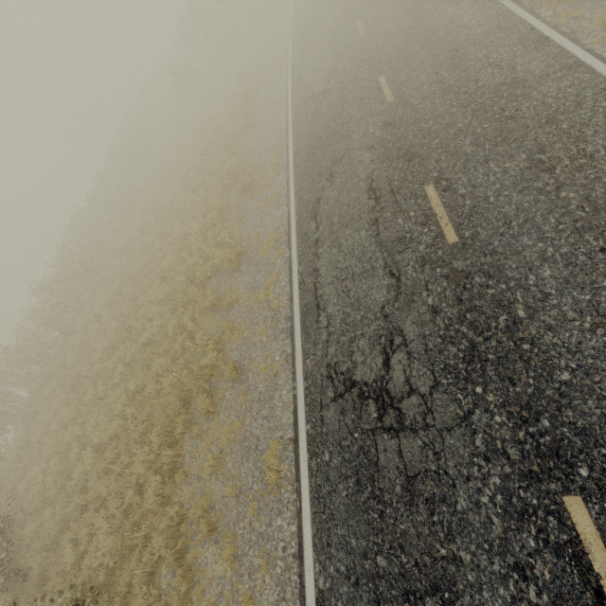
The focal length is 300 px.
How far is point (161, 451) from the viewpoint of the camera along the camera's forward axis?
7098 millimetres

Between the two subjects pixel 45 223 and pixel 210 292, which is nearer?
pixel 210 292

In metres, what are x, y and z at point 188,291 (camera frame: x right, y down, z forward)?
(-3.98, -0.41, 10.58)

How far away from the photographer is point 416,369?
5.07 meters

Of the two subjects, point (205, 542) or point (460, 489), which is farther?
point (205, 542)

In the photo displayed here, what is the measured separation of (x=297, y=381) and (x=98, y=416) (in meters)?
7.73

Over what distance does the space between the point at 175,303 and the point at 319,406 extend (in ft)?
23.0

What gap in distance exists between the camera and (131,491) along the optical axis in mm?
7488

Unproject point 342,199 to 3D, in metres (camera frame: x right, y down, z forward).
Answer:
(1.06, -2.80, 8.17)

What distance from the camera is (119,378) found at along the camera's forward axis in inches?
391

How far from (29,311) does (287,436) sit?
1719cm

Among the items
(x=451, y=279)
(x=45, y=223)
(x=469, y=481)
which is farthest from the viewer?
(x=45, y=223)

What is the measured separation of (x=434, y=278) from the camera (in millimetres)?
5652

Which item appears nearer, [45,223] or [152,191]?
[152,191]

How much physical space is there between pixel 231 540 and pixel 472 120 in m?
10.2

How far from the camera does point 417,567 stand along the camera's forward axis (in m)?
3.94

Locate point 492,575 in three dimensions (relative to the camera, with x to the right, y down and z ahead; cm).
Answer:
(222, 318, 354)

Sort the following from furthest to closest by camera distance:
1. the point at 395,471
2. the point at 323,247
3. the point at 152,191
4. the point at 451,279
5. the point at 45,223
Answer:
the point at 45,223
the point at 152,191
the point at 323,247
the point at 451,279
the point at 395,471

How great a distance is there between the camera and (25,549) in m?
8.69

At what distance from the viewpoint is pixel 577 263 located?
15.0 feet

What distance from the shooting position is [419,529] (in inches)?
161
